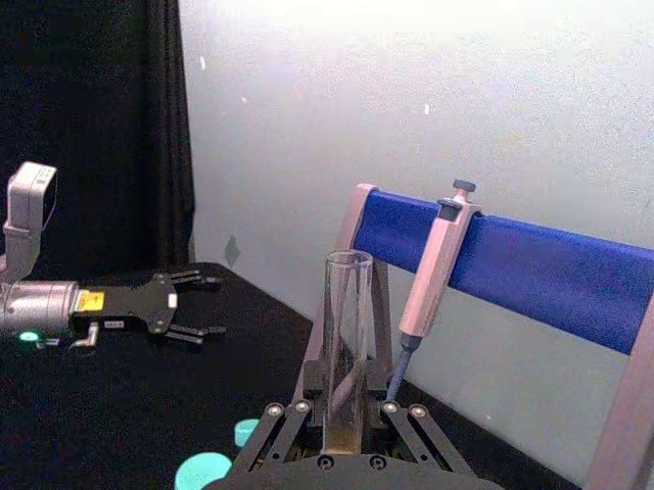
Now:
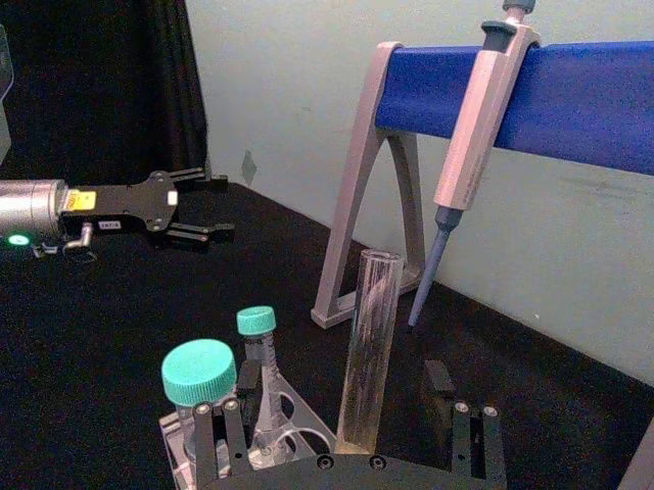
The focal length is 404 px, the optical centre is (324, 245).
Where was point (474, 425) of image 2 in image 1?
on the gripper
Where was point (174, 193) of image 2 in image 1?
[174, 296]
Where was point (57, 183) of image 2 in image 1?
[72, 285]
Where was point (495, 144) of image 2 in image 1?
[447, 285]
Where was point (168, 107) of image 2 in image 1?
[160, 189]
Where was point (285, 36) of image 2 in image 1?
[277, 146]
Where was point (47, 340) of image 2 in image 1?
[34, 430]
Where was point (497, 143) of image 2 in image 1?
[449, 284]
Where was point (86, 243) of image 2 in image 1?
[93, 342]
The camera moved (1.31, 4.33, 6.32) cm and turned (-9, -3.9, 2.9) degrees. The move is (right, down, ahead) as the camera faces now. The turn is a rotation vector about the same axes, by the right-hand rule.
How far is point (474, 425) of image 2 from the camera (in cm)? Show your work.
Match in image 1: it moves with the camera, so can't triangulate
Depth ≈ 13.4 cm
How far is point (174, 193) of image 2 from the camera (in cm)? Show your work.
Match in image 1: (174, 296)
Lens distortion: small
With the camera's turn undone = (174, 296) rotated by (9, 3.9, -2.9) degrees = (207, 238)
Parallax in y = 238 - 193 = 45 px
Pixels from centre = 238 - 245 = -7 px
Depth = (focal length · move down - pixels from centre · move ahead) / parallax = (404 · 4.33 - (-7) · 6.32) / 45 = (1749.32 - (-44.24)) / 45 = 1793.56 / 45 = 39.9 cm
